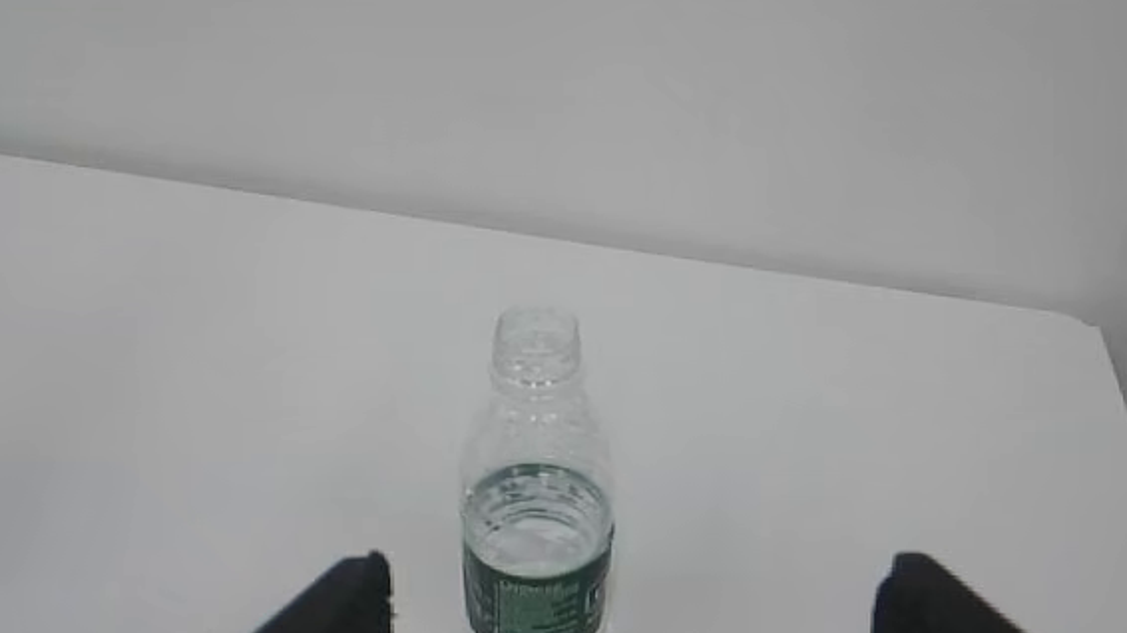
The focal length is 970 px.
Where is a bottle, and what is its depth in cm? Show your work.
Location: (538, 520)
Endpoints: (462, 496), (610, 496)
Apparent size = 610 − 462 = 148 px
Actual size ≈ 5.6 cm
Distance from the camera = focal length × actual size / apparent size = 970 × 5.6 / 148 = 36.7 cm
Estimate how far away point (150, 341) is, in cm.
55.3
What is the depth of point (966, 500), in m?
0.52
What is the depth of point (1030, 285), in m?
0.66
